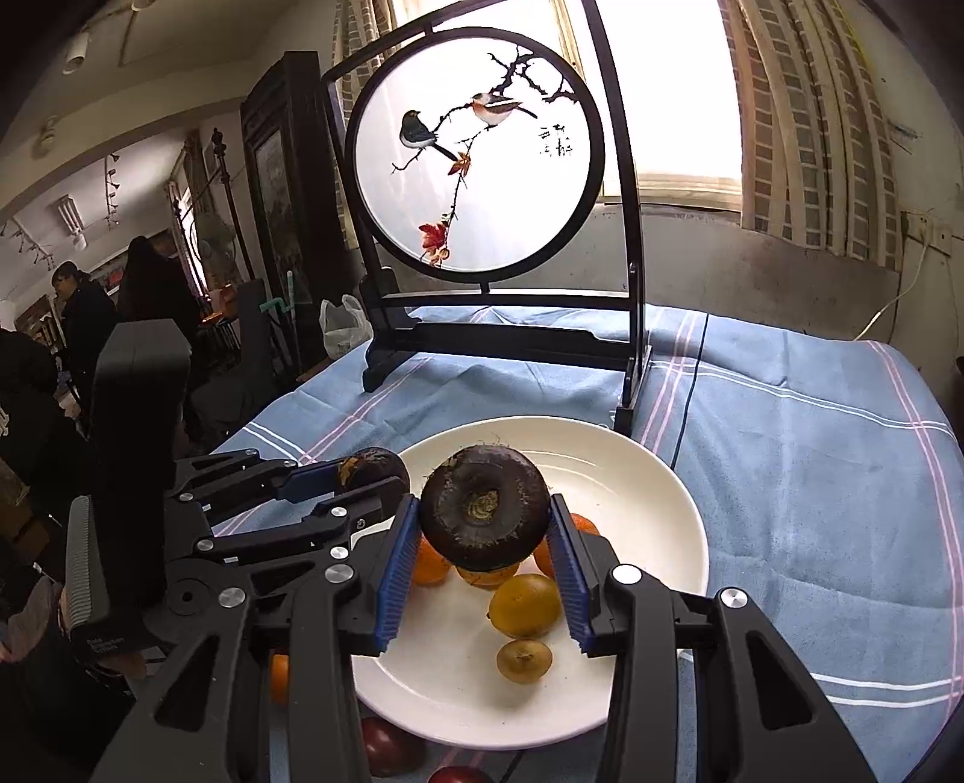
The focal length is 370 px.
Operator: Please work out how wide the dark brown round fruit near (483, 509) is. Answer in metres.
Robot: Roughly 0.040 m.
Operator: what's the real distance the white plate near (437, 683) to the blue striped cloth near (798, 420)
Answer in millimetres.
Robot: Roughly 391 mm.
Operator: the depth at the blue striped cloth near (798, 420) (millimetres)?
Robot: Roughly 277 mm.
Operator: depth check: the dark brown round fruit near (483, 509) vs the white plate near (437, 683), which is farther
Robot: The white plate.
